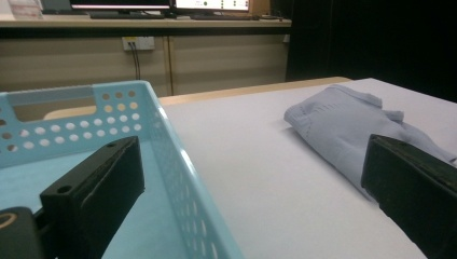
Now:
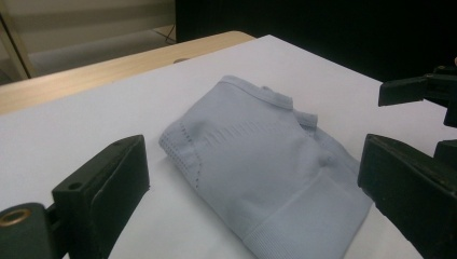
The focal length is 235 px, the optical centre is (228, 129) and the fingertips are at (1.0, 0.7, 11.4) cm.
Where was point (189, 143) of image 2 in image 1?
[304, 115]
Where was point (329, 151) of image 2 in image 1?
[412, 134]
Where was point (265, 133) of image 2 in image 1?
[357, 110]
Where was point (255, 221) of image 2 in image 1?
[345, 149]
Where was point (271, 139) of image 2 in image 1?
[361, 113]
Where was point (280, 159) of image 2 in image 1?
[367, 124]
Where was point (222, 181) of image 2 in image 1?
[325, 129]
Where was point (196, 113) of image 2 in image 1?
[310, 100]
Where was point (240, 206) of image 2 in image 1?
[336, 141]
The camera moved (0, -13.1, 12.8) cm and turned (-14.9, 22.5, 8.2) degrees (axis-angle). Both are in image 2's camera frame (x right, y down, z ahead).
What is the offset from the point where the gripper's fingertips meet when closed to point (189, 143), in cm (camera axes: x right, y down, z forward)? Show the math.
Match in image 1: (304, 115)
Lens distortion: small
With the camera's turn undone = (304, 115) rotated by (14.9, -22.5, -8.2) degrees = (203, 48)
Shift in y = 48 - 143 = -95 px
Pixels from centre = 48 - 129 = -81 px
Depth = (focal length * move down - pixels from centre * move ahead) / shift = (235 * (-13.1) - (-81) * 12.8) / (-95) = (-3078.5 - (-1036.8)) / (-95) = -2041.7 / (-95) = 21.5 cm
Right of the camera = (x - centre x) * depth / focal length = (189 - 228) * 21.5 / 235 = -3.6 cm
Down from the camera = (y - centre y) * depth / focal length = (143 - 129) * 21.5 / 235 = 1.3 cm
From the fingertips = (right, down, depth) - fingertips = (-3.6, 1.3, 21.5) - (1.0, 0.7, 11.4) = (-4.6, 0.6, 10.1) cm
Between the fingers? no
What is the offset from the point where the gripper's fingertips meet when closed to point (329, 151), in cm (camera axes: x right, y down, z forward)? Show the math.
Match in image 1: (412, 134)
Lens distortion: small
With the camera's turn undone = (412, 134) rotated by (14.9, -22.5, -8.2) degrees = (292, 59)
Shift in y = 59 - 151 = -92 px
Pixels from centre = 59 - 129 = -70 px
Depth = (focal length * move down - pixels from centre * move ahead) / shift = (235 * (-13.1) - (-70) * 12.8) / (-92) = (-3078.5 - (-896)) / (-92) = -2182.5 / (-92) = 23.7 cm
Right of the camera = (x - centre x) * depth / focal length = (329 - 228) * 23.7 / 235 = 10.2 cm
Down from the camera = (y - centre y) * depth / focal length = (151 - 129) * 23.7 / 235 = 2.2 cm
From the fingertips = (right, down, depth) - fingertips = (10.2, 2.2, 23.7) - (1.0, 0.7, 11.4) = (9.2, 1.5, 12.3) cm
Between the fingers? no
